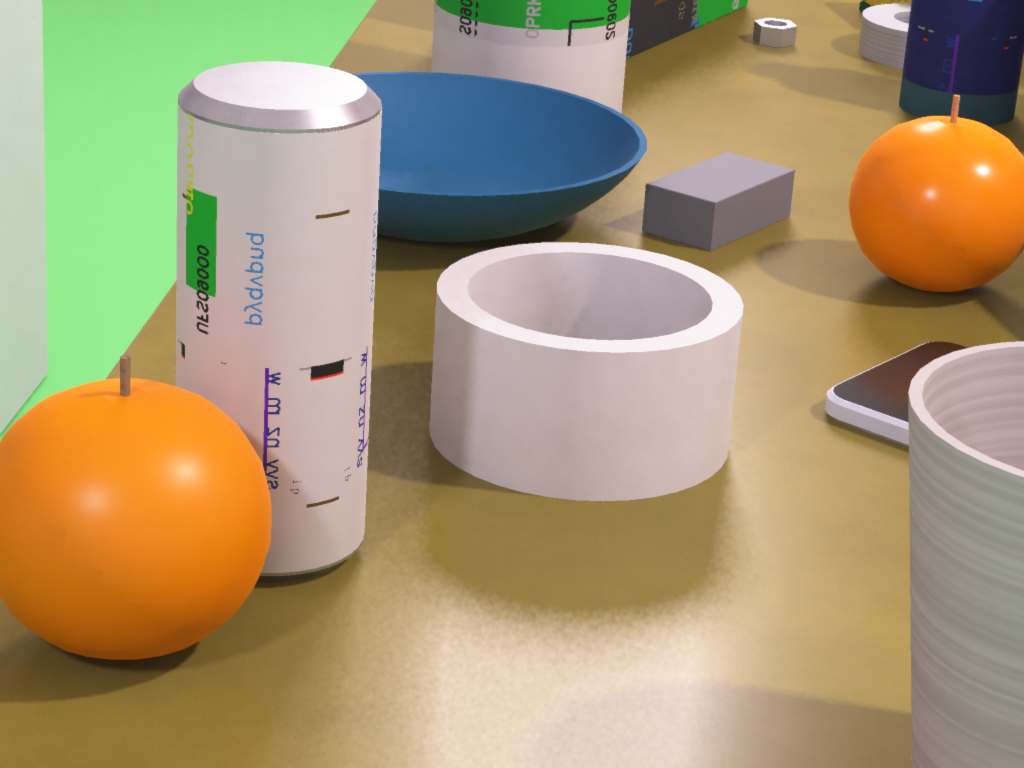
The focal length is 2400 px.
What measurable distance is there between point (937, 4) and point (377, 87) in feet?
0.890

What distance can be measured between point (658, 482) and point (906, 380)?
0.396 ft

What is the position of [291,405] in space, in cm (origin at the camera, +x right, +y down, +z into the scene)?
(-5.8, 0.6, 63.1)

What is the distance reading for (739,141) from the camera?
3.500 ft

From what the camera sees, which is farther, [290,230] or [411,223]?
[411,223]

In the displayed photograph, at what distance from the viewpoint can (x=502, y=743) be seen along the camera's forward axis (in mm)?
585

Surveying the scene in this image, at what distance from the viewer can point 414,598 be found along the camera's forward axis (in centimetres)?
65.2

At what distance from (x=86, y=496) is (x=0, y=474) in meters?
0.028

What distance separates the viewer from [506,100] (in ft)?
3.308

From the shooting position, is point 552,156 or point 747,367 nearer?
point 747,367

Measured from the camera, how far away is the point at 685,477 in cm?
72.5

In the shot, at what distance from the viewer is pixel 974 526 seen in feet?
1.700

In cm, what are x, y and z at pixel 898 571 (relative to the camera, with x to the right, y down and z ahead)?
(11.0, 5.4, 68.4)

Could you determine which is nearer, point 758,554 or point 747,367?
point 758,554

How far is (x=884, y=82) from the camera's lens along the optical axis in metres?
1.174

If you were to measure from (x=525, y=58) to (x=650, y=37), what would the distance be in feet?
0.568

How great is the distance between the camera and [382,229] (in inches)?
35.32
